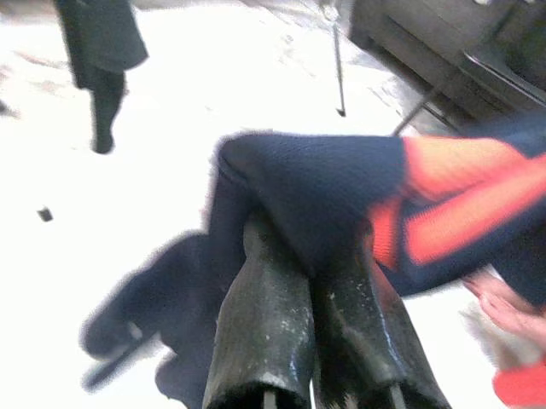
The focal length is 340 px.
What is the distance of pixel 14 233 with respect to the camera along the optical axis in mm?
763

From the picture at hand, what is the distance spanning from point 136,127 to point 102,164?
0.171m

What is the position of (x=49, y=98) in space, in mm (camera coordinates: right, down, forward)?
(-670, -330, 1008)

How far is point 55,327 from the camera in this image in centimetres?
67.8

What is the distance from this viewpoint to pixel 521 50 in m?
0.838

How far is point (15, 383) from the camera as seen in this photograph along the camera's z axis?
24.21 inches

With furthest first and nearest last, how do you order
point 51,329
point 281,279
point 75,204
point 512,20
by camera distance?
1. point 512,20
2. point 75,204
3. point 51,329
4. point 281,279

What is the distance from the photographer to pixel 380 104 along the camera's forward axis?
1435 mm

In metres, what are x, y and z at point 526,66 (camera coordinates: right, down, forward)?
(0.623, -0.351, 0.837)

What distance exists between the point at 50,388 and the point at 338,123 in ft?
3.711

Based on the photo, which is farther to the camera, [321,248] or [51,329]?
[51,329]

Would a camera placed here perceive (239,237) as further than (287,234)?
Yes

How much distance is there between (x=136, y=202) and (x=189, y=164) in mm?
193

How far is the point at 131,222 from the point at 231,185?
32.91 inches

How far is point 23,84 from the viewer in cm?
101.1

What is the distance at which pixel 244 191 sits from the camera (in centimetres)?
7.7

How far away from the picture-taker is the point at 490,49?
90.7 centimetres

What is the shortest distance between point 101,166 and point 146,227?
229mm

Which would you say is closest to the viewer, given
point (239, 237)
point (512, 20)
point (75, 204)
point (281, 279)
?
point (281, 279)

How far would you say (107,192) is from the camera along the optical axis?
87.7 cm

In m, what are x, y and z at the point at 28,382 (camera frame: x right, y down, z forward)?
(-0.446, 0.315, 0.620)

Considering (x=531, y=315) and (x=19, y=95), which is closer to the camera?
(x=531, y=315)

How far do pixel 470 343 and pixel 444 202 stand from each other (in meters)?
0.945
